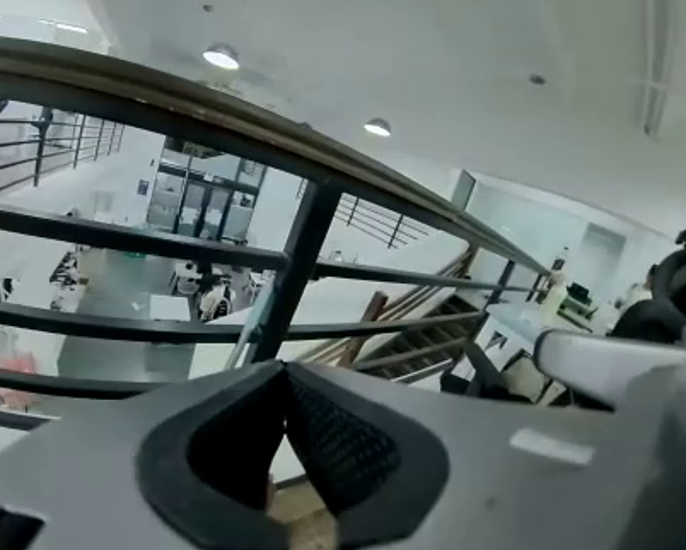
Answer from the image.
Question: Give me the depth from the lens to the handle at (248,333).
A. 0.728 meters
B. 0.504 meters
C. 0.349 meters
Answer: B. 0.504 meters

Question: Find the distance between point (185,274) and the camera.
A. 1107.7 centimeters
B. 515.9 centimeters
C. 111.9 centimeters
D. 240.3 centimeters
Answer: B. 515.9 centimeters

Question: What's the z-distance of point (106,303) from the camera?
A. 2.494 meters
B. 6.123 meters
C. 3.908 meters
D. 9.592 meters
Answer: C. 3.908 meters

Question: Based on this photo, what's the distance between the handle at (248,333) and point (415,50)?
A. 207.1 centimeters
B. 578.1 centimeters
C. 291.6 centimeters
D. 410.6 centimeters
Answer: D. 410.6 centimeters

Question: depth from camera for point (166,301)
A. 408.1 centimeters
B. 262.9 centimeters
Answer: A. 408.1 centimeters

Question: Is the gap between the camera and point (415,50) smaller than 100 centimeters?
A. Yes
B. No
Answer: B. No

